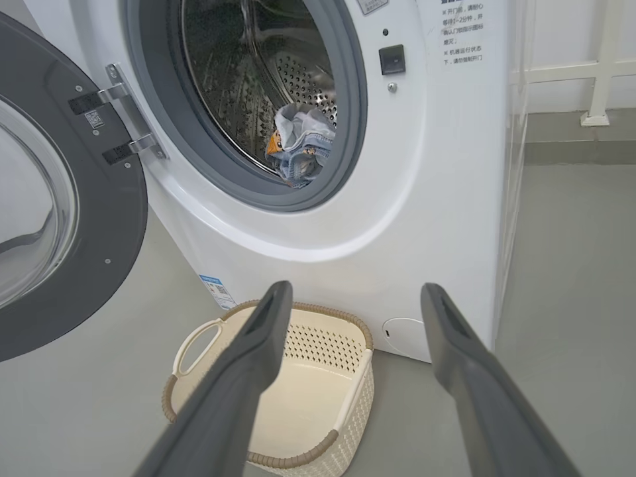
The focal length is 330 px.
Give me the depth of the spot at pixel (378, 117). 30.0 cm
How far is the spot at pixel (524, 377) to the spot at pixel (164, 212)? 62.4 cm
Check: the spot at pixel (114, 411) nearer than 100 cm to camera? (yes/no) yes
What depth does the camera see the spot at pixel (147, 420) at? 57.0 cm
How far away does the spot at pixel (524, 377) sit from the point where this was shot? 41.3 cm
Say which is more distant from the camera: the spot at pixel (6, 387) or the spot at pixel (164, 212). the spot at pixel (6, 387)
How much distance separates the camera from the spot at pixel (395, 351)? 48.7 cm
